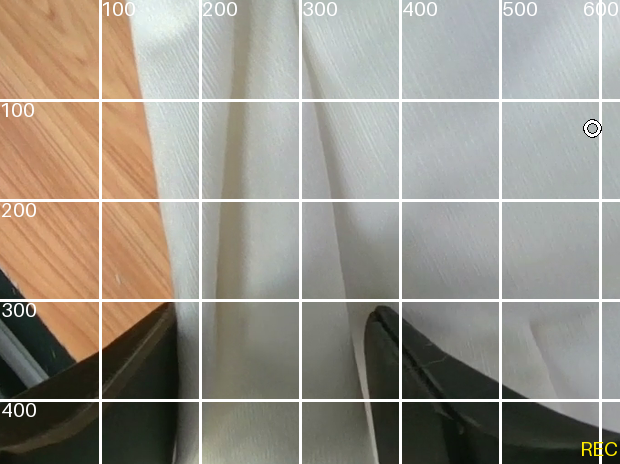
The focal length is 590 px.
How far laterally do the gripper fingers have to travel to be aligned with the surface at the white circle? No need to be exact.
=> Looks like 0.07 meters right.
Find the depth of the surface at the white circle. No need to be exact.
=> I'd estimate 0.12 meters.
